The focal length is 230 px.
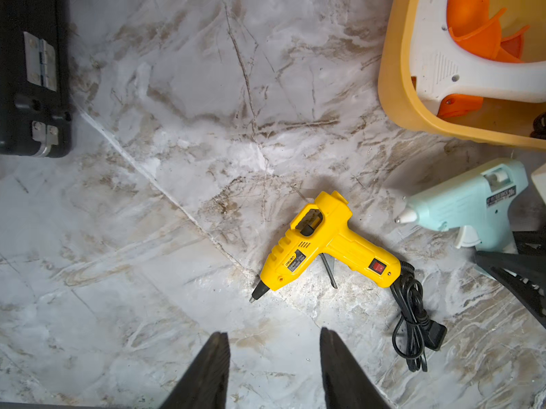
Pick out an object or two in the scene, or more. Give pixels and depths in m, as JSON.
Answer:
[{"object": "yellow glue gun", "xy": [327, 244], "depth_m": 0.216}]

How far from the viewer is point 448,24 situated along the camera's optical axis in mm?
186

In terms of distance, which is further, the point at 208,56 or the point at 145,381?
the point at 145,381

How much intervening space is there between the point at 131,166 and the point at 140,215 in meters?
0.047

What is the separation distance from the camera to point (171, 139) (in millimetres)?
227

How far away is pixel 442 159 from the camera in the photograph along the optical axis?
8.95 inches

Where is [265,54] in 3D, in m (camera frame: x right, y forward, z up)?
(-0.007, 0.216, 0.129)

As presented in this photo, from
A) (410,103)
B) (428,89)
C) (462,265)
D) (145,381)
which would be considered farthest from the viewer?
(145,381)

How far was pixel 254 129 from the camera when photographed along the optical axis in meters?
0.226

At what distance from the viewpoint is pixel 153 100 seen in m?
0.222

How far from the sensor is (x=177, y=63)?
21.7 cm

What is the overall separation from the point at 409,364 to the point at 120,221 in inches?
13.51

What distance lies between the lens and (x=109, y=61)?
0.217 metres

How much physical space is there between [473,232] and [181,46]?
1.009 ft

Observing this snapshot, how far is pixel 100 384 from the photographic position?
0.884ft

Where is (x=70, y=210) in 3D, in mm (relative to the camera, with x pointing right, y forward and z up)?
(-208, 238, -6)

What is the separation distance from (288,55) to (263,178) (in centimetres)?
10.8

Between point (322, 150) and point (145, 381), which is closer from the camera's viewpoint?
point (322, 150)
